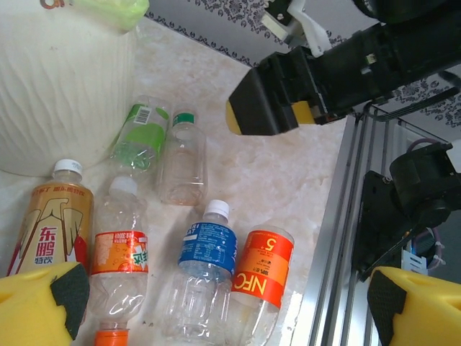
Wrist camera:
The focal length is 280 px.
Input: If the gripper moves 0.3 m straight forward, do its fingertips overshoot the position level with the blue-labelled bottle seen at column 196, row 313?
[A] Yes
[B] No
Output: A
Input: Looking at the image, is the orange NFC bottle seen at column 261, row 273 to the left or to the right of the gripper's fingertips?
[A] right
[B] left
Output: A
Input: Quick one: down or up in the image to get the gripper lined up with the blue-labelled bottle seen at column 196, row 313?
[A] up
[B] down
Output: B
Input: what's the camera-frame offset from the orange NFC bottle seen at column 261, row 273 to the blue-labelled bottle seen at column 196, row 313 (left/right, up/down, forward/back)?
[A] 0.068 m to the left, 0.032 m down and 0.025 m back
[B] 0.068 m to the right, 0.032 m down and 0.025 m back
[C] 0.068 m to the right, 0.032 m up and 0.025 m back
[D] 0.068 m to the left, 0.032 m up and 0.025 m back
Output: A
